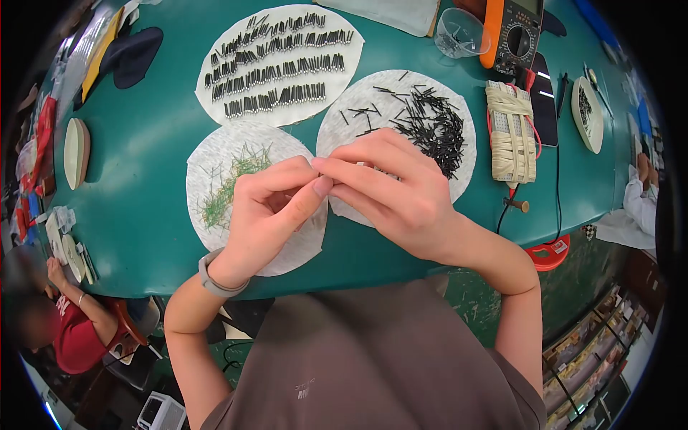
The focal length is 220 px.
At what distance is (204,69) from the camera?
7.13 inches

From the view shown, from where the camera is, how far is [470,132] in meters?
0.214

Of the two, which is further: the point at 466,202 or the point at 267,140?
the point at 466,202

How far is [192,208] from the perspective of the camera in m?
0.246

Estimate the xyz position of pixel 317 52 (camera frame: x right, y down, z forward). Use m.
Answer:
(-0.020, -0.196, 0.184)

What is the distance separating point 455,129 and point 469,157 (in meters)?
0.040

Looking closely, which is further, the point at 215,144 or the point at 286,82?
the point at 215,144

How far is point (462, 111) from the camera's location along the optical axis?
0.672 ft

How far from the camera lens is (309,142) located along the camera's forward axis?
0.225 meters

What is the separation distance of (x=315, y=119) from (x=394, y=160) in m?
0.118

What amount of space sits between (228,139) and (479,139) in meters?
0.303

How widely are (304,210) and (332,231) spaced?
0.098 metres

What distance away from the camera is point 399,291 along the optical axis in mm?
299

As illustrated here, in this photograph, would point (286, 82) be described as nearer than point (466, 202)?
Yes

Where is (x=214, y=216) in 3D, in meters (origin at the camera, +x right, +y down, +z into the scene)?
(-0.153, -0.017, 0.250)

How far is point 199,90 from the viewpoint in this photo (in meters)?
0.191

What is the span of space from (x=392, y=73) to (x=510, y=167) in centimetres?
18.0

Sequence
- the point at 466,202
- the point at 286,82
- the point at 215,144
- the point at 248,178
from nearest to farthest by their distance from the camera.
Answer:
the point at 248,178
the point at 286,82
the point at 215,144
the point at 466,202

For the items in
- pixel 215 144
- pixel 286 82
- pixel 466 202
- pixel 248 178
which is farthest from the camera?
pixel 466 202

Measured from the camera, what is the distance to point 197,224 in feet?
0.833

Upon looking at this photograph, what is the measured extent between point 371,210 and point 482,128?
19.5 centimetres

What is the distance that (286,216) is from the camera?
169mm

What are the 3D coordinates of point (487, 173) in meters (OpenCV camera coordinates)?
(0.199, -0.074, 0.231)
